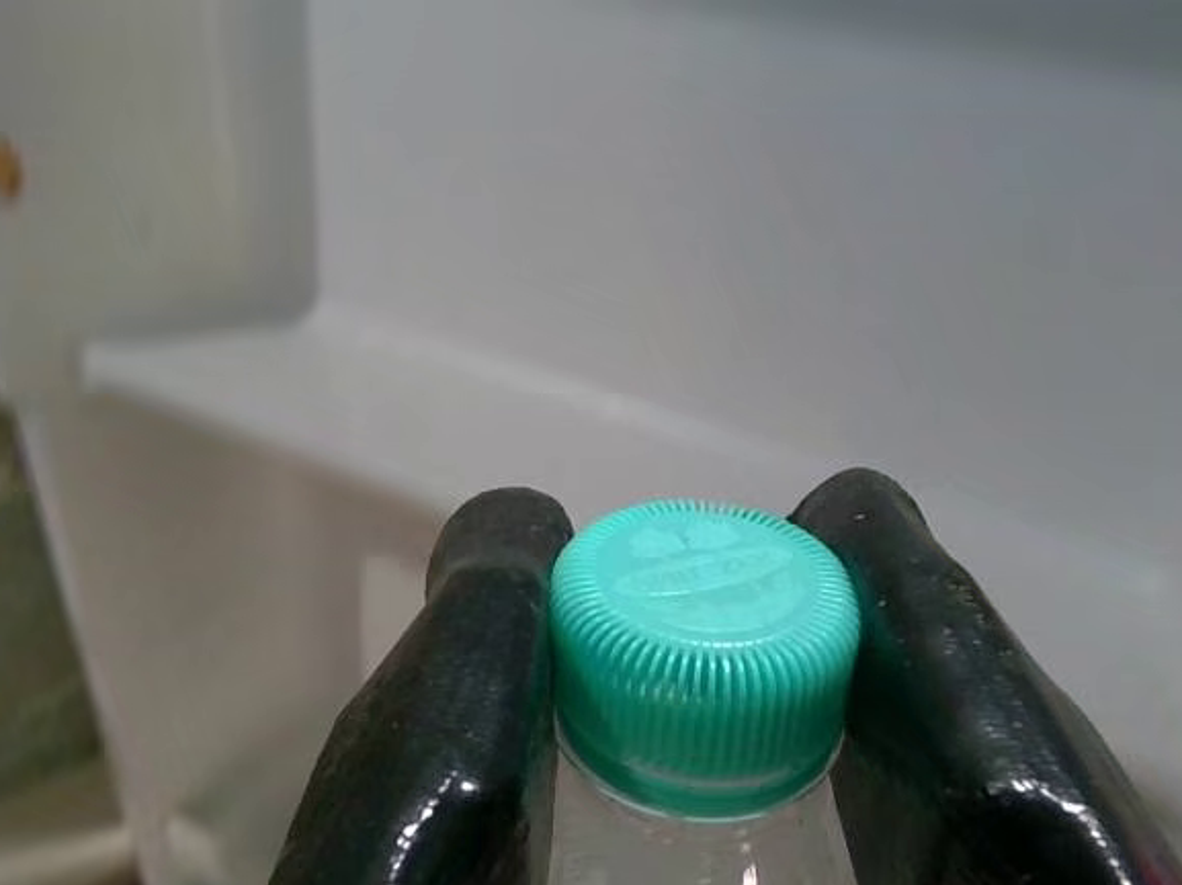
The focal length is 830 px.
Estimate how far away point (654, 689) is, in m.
0.068
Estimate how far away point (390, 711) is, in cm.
6.1
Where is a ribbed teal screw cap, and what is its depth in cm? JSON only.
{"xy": [703, 615], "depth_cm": 7.2}
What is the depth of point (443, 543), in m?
0.084
